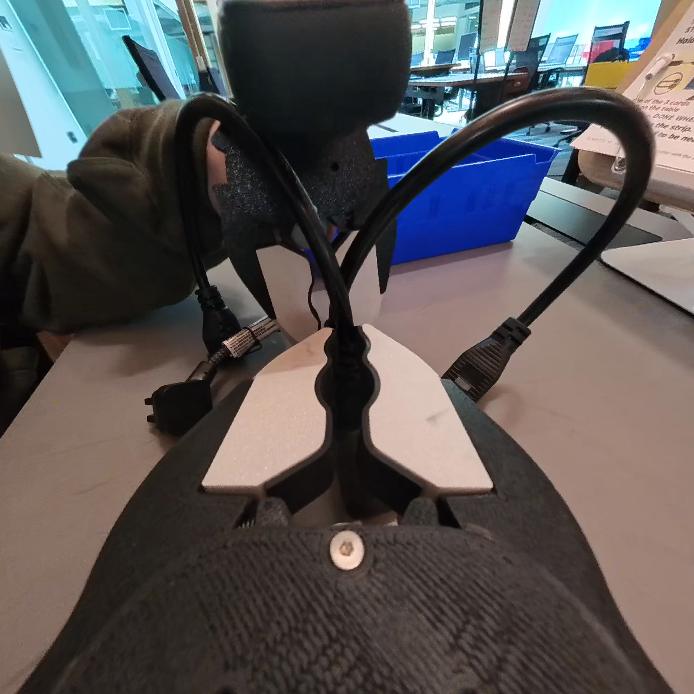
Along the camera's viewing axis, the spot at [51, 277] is 24.5 centimetres out.
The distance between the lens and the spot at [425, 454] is 7.1 centimetres.
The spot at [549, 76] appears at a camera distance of 396.1 centimetres.
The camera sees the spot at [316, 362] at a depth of 10.2 centimetres.
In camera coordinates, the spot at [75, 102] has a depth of 379.4 centimetres.
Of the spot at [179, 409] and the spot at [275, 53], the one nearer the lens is the spot at [275, 53].
